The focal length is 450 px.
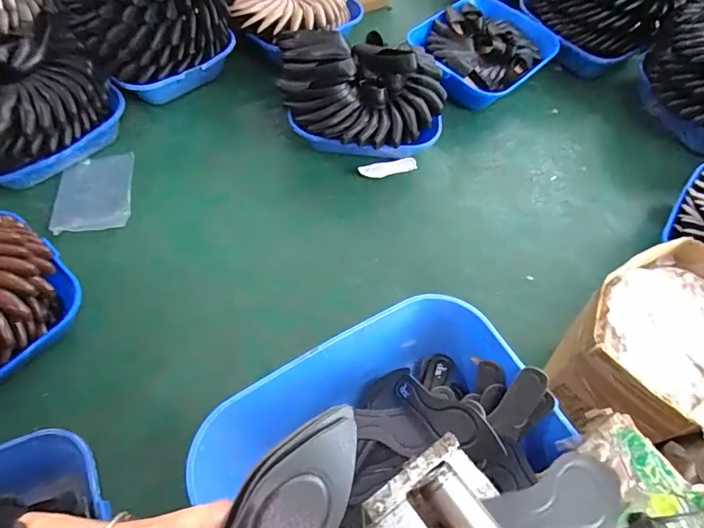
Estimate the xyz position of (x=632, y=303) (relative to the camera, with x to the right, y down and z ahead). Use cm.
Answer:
(69.4, 9.7, 108.7)

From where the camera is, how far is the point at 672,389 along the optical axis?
983 millimetres

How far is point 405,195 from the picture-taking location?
5.567 feet

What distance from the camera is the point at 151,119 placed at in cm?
181.6

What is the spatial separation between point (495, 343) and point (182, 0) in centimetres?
155.1

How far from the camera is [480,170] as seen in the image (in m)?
1.778

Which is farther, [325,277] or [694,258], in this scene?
[325,277]

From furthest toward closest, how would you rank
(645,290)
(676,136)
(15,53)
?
(676,136) > (15,53) > (645,290)

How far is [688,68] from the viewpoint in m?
1.596

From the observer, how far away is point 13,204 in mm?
1659

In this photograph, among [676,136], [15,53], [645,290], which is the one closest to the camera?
[645,290]

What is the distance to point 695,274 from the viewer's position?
3.756ft

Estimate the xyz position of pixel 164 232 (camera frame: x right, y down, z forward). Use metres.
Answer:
(-0.721, -0.120, 1.740)

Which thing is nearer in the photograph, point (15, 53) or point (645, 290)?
point (645, 290)

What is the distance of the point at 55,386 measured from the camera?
54.03 inches

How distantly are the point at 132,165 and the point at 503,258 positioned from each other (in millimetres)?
1435

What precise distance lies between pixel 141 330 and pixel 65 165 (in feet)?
2.078

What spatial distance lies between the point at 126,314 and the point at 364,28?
1866 mm

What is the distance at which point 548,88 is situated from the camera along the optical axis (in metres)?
1.903

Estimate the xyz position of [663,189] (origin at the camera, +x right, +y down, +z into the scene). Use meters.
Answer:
(1.254, -0.298, 1.784)

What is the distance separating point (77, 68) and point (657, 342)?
6.680 feet

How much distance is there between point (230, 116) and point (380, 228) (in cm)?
76.9

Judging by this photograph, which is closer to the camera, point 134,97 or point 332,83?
point 332,83
